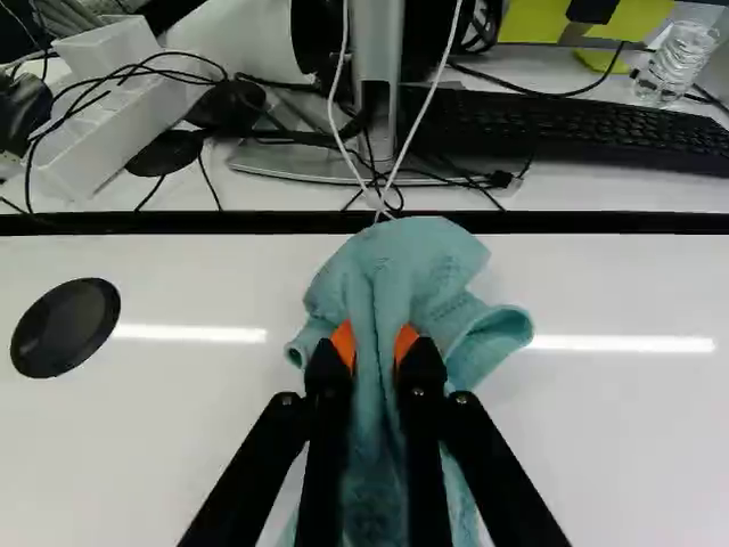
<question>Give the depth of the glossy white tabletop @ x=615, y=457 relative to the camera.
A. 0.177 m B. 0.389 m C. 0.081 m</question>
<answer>A.</answer>
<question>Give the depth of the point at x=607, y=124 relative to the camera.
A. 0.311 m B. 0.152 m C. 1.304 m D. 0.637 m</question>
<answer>A.</answer>
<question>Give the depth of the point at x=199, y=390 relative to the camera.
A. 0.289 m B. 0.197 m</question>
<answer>B.</answer>
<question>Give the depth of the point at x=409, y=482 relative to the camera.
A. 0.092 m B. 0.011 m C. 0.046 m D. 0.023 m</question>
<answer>A.</answer>
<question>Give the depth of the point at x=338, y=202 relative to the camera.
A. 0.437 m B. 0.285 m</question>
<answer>B.</answer>
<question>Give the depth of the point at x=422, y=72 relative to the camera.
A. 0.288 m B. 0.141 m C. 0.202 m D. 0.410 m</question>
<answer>D.</answer>
